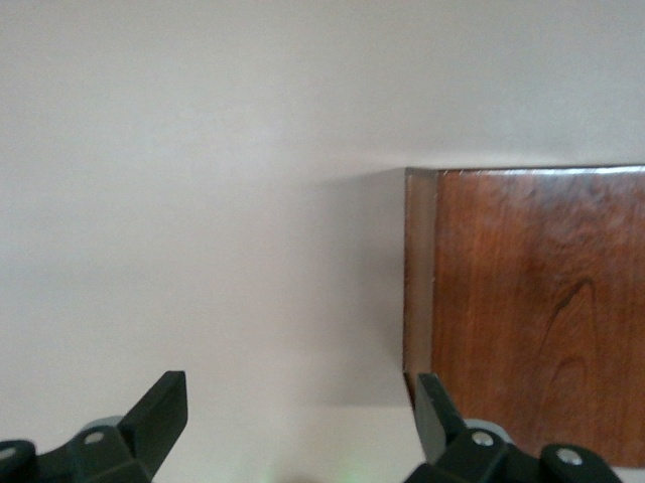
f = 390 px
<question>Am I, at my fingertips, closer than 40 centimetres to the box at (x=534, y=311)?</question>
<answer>yes</answer>
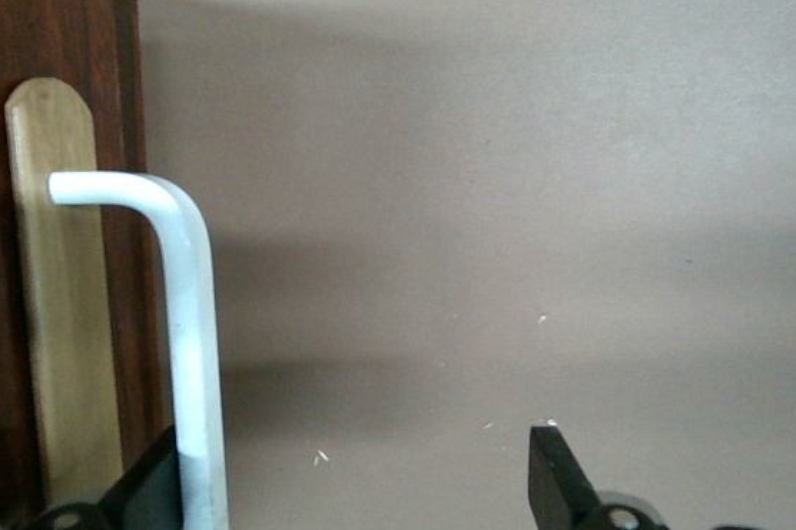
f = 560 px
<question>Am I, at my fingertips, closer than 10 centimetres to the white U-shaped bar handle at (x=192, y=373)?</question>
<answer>yes</answer>
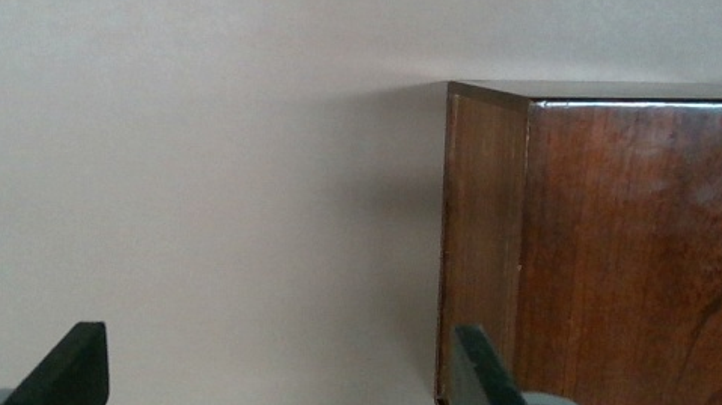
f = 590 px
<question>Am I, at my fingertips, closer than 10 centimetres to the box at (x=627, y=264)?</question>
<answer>no</answer>
